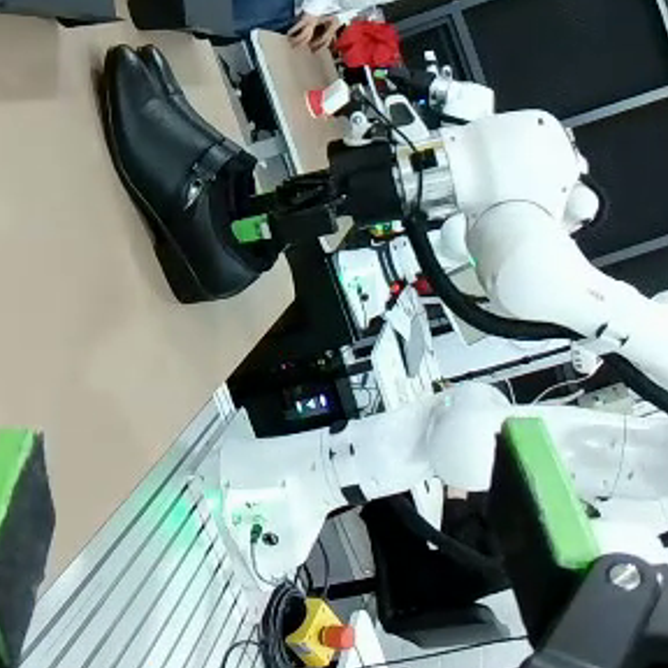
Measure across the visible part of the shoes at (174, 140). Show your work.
Real size ≈ 26.2 cm
Endpoints: (130, 46), (243, 288)
Size in pixels = √((243 - 130)² + (288 - 46)²) = 267 px
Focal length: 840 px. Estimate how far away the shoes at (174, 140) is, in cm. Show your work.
Depth = focal length · real size / size in pixels = 840 · 26.2 / 267 = 82.4 cm
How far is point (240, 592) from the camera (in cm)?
103.2
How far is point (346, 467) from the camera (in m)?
1.039
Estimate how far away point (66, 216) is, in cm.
66.5
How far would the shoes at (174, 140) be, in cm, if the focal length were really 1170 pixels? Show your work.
Depth = focal length · real size / size in pixels = 1170 · 26.2 / 267 = 114.8 cm
